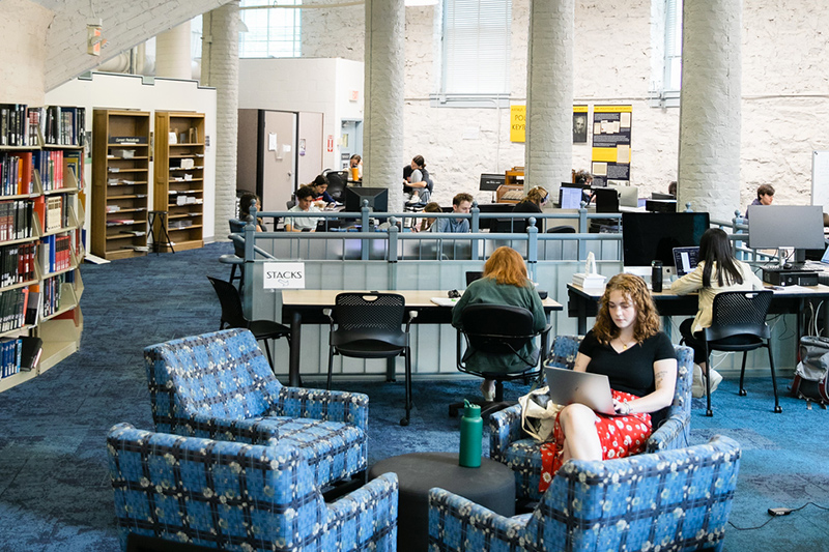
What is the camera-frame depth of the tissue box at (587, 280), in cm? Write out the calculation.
Edge pixels: (572, 280), (605, 282)
Actual size across the line of sight ≈ 24.4 cm
Size in pixels = √((605 - 572)² + (282 - 280)²) = 33 px
Focal length ≈ 970 px
Distance from the camera = focal length × actual size / size in pixels = 970 × 24.4 / 33 = 717.2 cm
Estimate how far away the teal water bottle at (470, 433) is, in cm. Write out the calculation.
Edge pixels: (472, 403), (469, 468)
Actual size across the line of sight ≈ 26.7 cm
Size in pixels = √((472 - 469)² + (468 - 403)²) = 65 px
Distance from the camera = focal length × actual size / size in pixels = 970 × 26.7 / 65 = 398.4 cm
